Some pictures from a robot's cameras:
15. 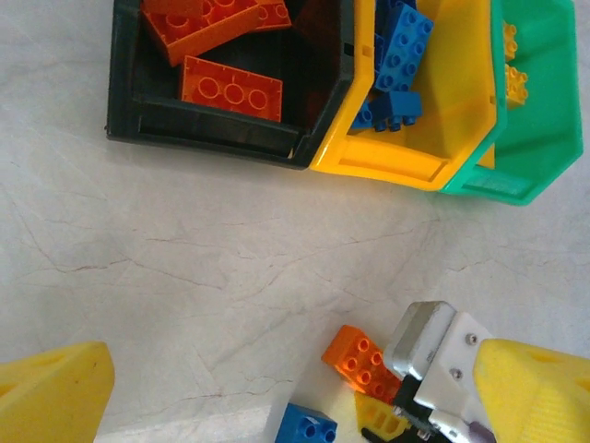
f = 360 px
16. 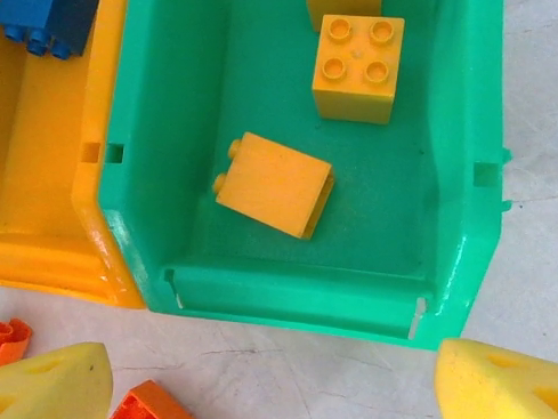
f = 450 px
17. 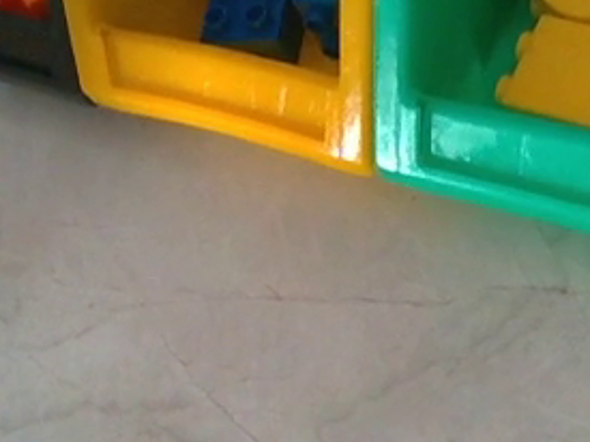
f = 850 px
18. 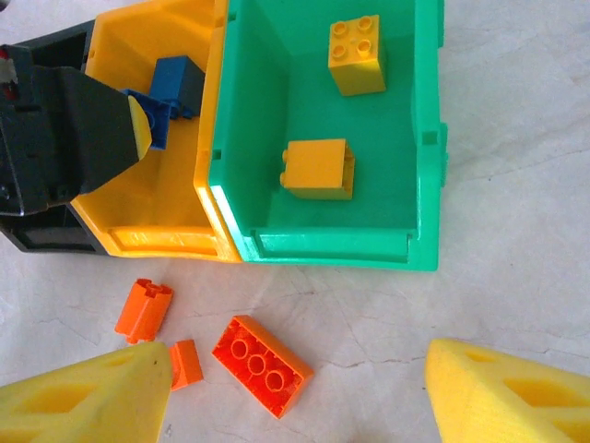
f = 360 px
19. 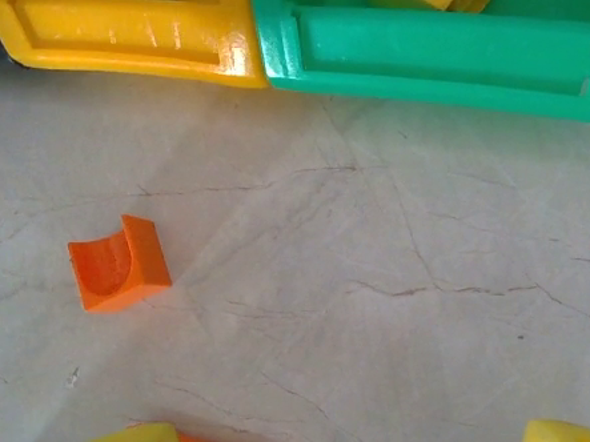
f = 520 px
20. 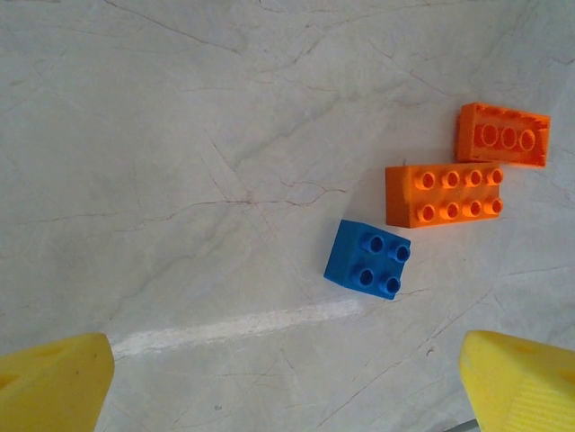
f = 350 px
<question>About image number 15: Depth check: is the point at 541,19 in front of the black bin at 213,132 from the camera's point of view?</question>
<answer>no</answer>
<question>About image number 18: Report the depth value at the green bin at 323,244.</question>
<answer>0.213 metres from the camera.</answer>
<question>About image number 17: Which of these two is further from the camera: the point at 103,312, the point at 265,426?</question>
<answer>The point at 103,312 is further.</answer>
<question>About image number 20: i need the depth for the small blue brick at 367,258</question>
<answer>Maybe 0.168 metres.</answer>
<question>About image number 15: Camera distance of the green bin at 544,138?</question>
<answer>Estimated at 0.325 metres.</answer>
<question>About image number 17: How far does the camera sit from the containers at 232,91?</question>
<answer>The containers at 232,91 sits about 0.278 metres away.</answer>
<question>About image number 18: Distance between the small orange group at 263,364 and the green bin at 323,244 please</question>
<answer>Around 0.094 metres, point to point.</answer>
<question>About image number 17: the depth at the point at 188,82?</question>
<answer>0.286 metres.</answer>
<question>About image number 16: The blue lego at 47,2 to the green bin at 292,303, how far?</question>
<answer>Looks like 0.186 metres.</answer>
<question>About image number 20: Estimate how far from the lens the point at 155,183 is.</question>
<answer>Approximately 0.149 metres.</answer>
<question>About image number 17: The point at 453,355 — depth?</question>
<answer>It's 0.256 metres away.</answer>
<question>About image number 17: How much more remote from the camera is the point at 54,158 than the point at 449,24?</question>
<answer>Approximately 0.118 metres.</answer>
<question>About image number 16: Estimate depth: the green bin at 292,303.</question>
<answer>Maybe 0.168 metres.</answer>
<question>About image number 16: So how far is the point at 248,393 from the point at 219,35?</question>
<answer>Around 0.168 metres, point to point.</answer>
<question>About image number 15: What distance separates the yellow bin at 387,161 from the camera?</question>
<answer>Roughly 0.253 metres from the viewpoint.</answer>
